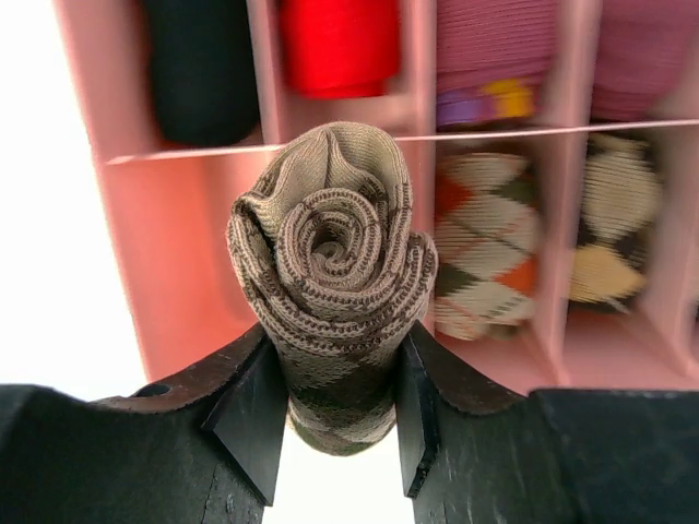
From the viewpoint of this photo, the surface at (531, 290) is 197 millimetres away.
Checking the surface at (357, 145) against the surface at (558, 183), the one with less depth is the surface at (357, 145).
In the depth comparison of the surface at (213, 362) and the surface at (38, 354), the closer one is the surface at (213, 362).
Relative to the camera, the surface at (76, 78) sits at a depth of 141 millimetres.
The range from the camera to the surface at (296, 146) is 106 millimetres.
